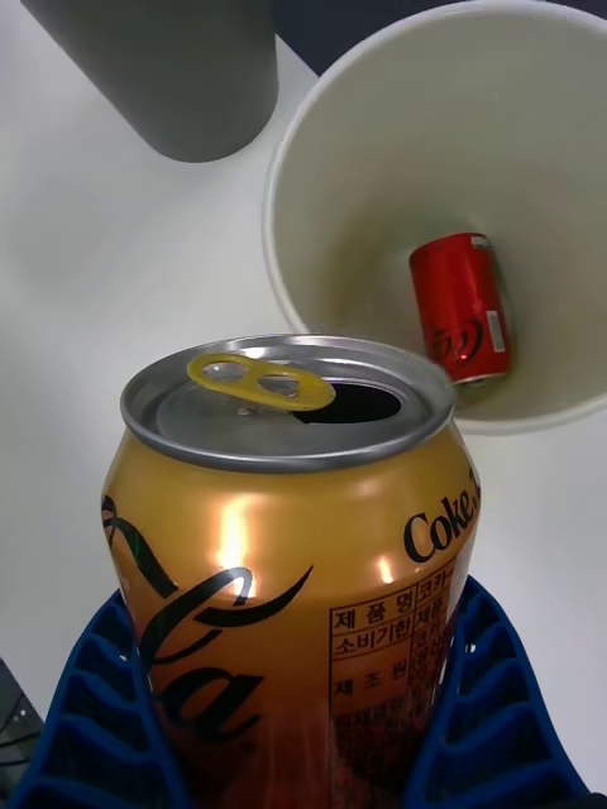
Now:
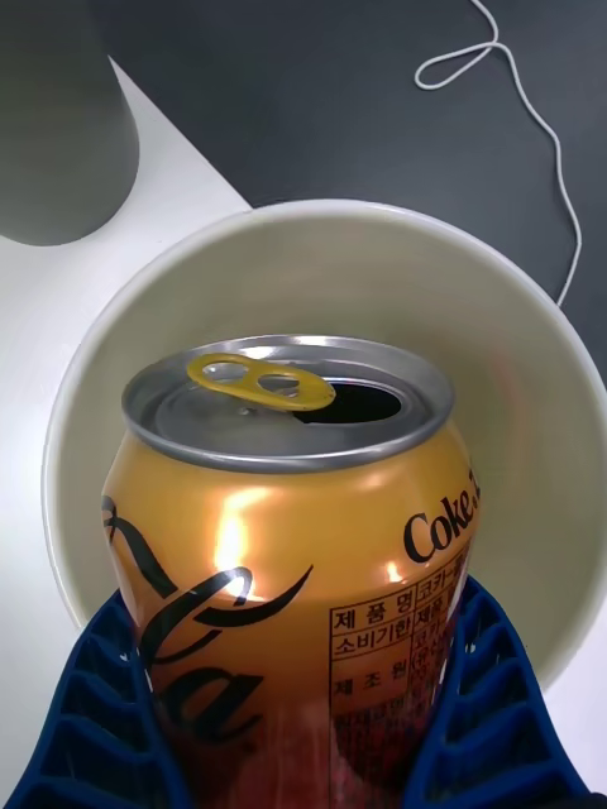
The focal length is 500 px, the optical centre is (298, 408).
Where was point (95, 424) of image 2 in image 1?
[293, 191]
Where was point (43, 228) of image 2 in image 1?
[203, 139]
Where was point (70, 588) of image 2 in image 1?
[282, 281]
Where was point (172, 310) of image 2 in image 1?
[356, 109]
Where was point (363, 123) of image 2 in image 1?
hidden
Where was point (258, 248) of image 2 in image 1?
[430, 53]
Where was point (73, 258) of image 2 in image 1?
[219, 174]
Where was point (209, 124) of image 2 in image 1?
hidden
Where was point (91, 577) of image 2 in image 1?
[291, 288]
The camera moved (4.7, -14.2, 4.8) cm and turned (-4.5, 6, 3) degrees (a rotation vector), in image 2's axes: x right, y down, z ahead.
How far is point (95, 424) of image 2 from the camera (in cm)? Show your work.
Same point in image 1: (293, 191)
Lens distortion: small
With the camera's turn undone = (293, 191) rotated by (4.5, -6, -3) degrees = (226, 143)
Shift in y = 143 - 424 = -281 px
Pixels from centre = 143 - 408 = -265 px
Depth = (focal length * move down - pixels from centre * move ahead) / shift = (500 * (-14.2) - (-265) * 4.8) / (-281) = (-7100 - (-1272)) / (-281) = -5828 / (-281) = 20.7 cm
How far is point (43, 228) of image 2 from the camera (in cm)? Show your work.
Same point in image 1: (203, 139)
Lens distortion: small
With the camera's turn undone = (203, 139) rotated by (4.5, -6, -3) degrees = (125, 85)
Shift in y = 85 - 228 = -143 px
Pixels from centre = 85 - 408 = -323 px
Depth = (focal length * move down - pixels from centre * move ahead) / shift = (500 * (-14.2) - (-323) * 4.8) / (-143) = (-7100 - (-1550.4)) / (-143) = -5549.6 / (-143) = 38.8 cm
